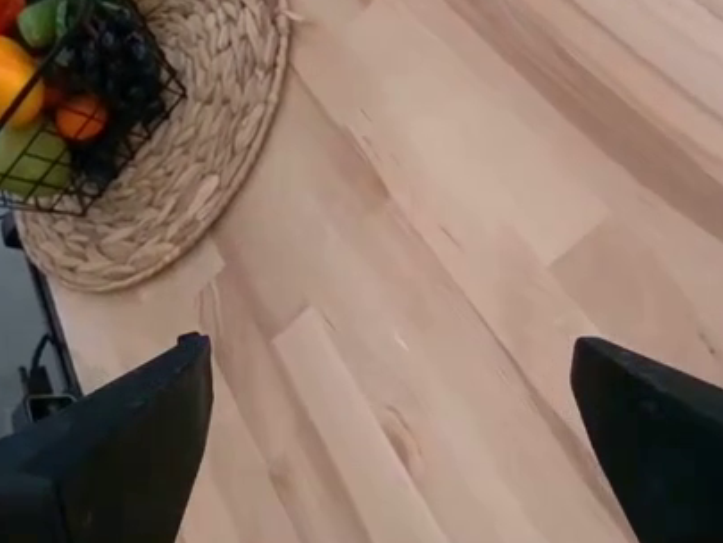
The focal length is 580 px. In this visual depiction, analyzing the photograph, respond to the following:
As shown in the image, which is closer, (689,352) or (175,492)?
(175,492)

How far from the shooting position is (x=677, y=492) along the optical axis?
8.1cm

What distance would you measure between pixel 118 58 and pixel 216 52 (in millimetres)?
89

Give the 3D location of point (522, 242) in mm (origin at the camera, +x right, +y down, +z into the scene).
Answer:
(94, -17, 343)

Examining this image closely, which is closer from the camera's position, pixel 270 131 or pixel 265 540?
pixel 265 540

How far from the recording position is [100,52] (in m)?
0.429

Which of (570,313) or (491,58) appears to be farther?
(491,58)

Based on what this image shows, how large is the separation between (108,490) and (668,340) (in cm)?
29.4

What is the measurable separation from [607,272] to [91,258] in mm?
435

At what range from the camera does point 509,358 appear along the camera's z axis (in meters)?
0.334

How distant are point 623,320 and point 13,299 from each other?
2355 mm

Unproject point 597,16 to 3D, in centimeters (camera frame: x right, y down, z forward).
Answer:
(14.1, -15.3, 34.6)

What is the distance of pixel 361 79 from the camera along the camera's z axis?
16.74 inches

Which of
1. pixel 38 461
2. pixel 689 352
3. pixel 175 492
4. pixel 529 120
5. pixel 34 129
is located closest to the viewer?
pixel 38 461

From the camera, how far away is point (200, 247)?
1.561ft

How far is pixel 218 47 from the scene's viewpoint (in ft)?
1.625

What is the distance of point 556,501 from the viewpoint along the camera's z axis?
308 mm

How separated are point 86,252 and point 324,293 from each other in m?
0.263

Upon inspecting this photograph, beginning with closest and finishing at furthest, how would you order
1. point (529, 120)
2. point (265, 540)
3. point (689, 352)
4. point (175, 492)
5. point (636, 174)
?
point (175, 492) → point (689, 352) → point (636, 174) → point (529, 120) → point (265, 540)

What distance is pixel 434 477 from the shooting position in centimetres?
34.3

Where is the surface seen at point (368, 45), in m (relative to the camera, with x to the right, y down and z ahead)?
(0.005, -0.169, 0.429)

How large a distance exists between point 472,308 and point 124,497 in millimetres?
295

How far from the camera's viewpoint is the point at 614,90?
13.10 inches
